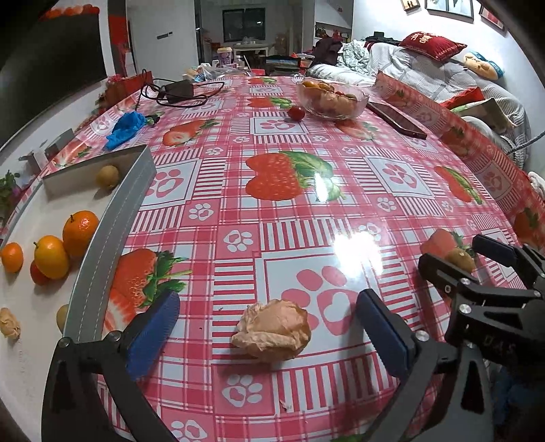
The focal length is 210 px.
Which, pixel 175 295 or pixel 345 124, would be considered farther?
pixel 345 124

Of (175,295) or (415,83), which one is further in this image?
(415,83)

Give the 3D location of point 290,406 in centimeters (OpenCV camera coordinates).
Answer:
(1.1, 8.3, 7.3)

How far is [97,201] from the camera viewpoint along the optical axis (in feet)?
0.54

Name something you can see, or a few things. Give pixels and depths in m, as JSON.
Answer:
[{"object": "white tray", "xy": [112, 218], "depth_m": 0.116}, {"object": "small brown fruit", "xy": [108, 176], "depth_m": 0.163}, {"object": "wrinkled tan fruit", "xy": [274, 330], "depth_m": 0.079}]

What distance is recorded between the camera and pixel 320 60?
6.051 feet

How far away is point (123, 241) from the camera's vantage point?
0.428 ft

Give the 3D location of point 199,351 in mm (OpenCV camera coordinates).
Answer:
(-34, 62, 91)

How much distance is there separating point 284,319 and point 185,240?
8.9cm

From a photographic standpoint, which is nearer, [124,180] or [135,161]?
[124,180]

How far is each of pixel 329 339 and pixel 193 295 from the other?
0.08m

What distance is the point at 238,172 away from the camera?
0.607 feet

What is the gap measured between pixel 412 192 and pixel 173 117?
0.38m

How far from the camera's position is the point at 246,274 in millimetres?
121

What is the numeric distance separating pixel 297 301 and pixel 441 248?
0.436 feet

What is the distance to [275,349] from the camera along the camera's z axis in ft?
0.24

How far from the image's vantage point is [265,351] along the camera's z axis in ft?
0.24

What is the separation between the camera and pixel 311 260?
0.13 metres
